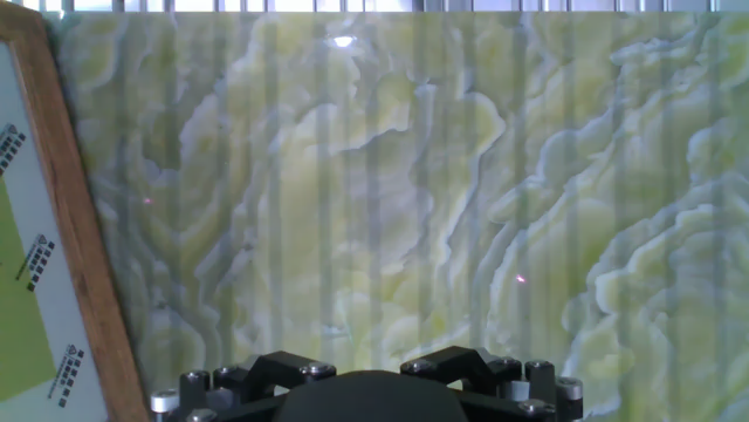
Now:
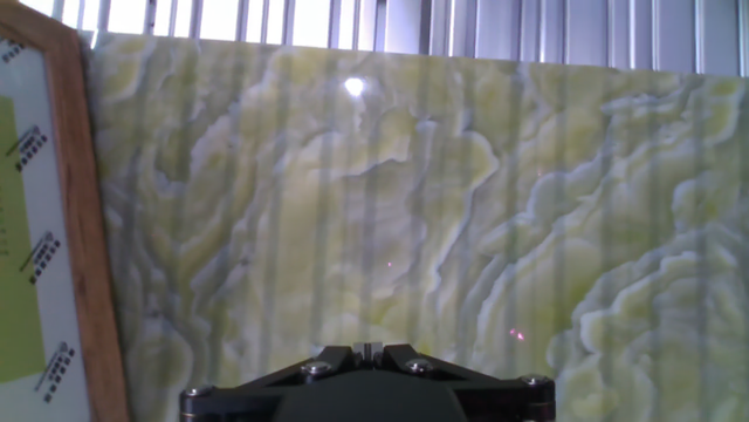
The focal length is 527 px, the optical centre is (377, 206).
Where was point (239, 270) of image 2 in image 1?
[243, 255]
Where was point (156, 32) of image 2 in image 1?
[127, 8]
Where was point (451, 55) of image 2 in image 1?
[447, 10]
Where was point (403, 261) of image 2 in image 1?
[410, 236]
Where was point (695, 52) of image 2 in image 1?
out of view
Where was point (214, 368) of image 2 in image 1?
[227, 355]
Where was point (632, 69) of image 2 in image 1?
[642, 12]
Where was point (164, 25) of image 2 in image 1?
[135, 1]
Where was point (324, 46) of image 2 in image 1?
[310, 10]
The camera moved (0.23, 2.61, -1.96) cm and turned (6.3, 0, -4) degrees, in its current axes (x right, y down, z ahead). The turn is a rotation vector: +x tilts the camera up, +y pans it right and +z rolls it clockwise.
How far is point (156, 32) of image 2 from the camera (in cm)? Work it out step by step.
Same point in image 1: (127, 8)
Lens distortion: small
With the camera's turn undone = (127, 8) rotated by (-6.3, 0, 4) degrees = (148, 56)
Disparity in y = 56 - 32 = 24 px
Pixels from centre = 56 - 206 = -150 px
Depth = (focal length · move down - pixels from centre · move ahead) / disparity = (527 · 2.61 - (-150) · (-1.96)) / 24 = (1375.47 - 294) / 24 = 1081.47 / 24 = 45.1 cm
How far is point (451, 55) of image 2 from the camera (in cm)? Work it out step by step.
Same point in image 1: (447, 10)
Lens distortion: small
With the camera's turn undone = (447, 10) rotated by (-6.3, 0, 4) degrees = (456, 79)
Disparity in y = 79 - 55 = 24 px
Pixels from centre = 79 - 206 = -127 px
Depth = (focal length · move down - pixels from centre · move ahead) / disparity = (527 · 2.61 - (-127) · (-1.96)) / 24 = (1375.47 - 248.92) / 24 = 1126.55 / 24 = 46.9 cm
